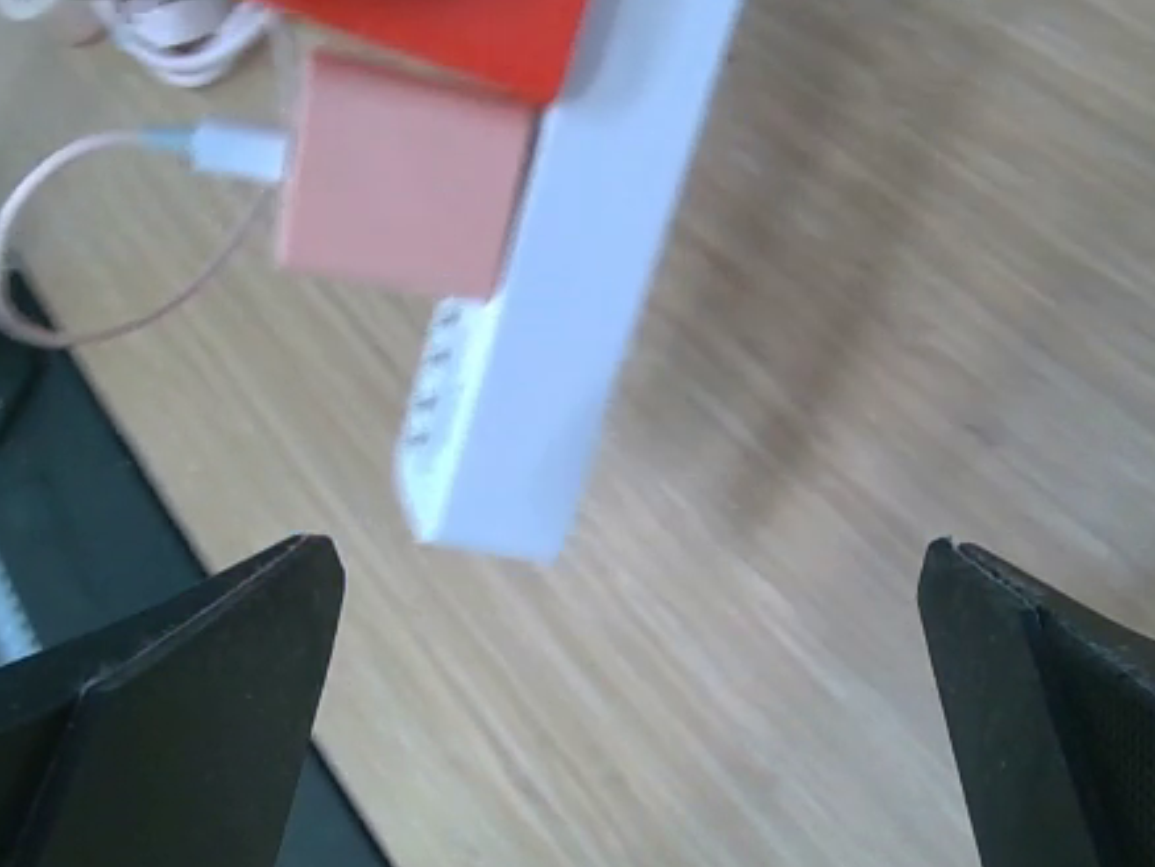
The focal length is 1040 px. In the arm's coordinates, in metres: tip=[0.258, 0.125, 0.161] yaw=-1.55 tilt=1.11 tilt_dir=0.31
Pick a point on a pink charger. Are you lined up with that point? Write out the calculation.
Pink charger: at (407, 169)
Spot straight below the gripper: (912, 588)
Offset right in the image ≈ -0.052 m
Offset up in the image ≈ 0.075 m
Image right, in the arm's axes = (cos(yaw), sin(yaw)) = (cos(-1.55), sin(-1.55)) = (0.021, -1.000)
Image up, in the arm's axes = (-sin(yaw), cos(yaw)) = (1.000, 0.021)
Move = offset right × image right + offset up × image up = -0.052 × (0.021, -1.000) + 0.075 × (1.000, 0.021) = (0.074, 0.054) m
New position = tip + move = (0.258, 0.125) + (0.074, 0.054) = (0.332, 0.179) m
Distance to move = √(0.074² + 0.054²) = 0.092 m
Lined up (within 0.02 m)? 0.092 ≥ 0.02, so no
